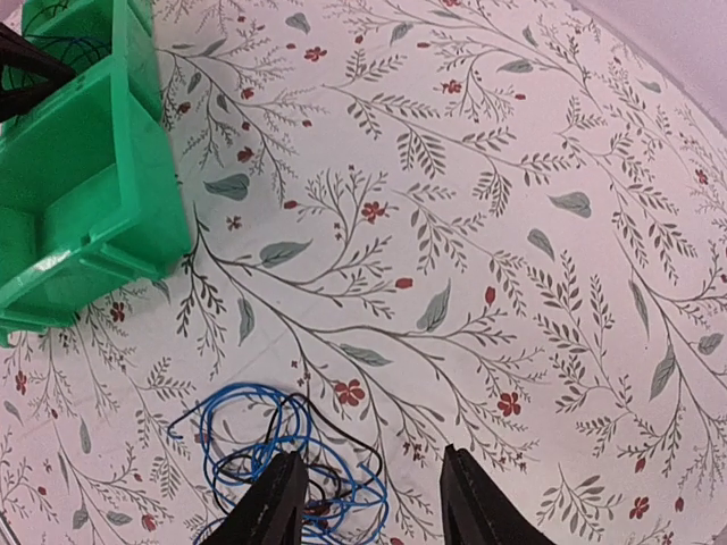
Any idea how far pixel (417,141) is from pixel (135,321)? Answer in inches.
8.6 in
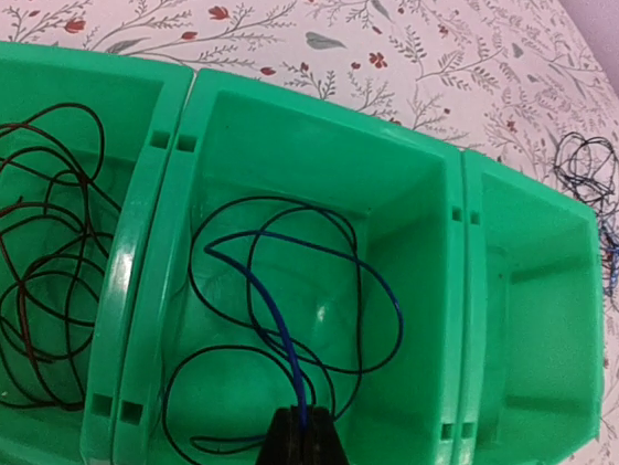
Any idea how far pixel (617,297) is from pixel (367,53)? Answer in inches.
13.9 in
